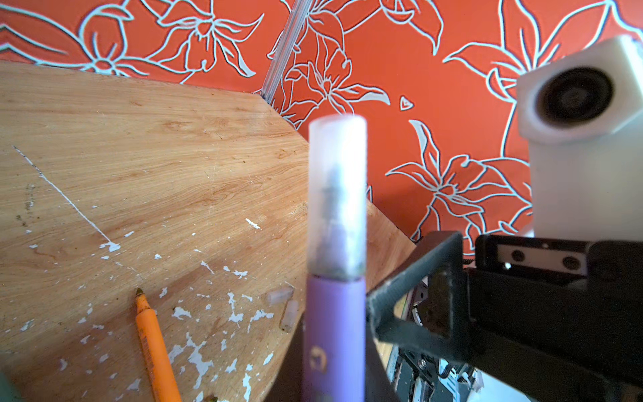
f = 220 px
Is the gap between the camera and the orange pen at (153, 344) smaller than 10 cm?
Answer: nope
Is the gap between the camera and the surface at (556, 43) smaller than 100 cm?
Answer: yep
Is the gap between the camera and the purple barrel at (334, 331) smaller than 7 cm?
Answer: yep
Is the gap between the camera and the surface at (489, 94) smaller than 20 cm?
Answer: nope
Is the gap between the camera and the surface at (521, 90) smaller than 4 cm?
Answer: nope
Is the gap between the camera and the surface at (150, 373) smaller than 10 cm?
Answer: nope
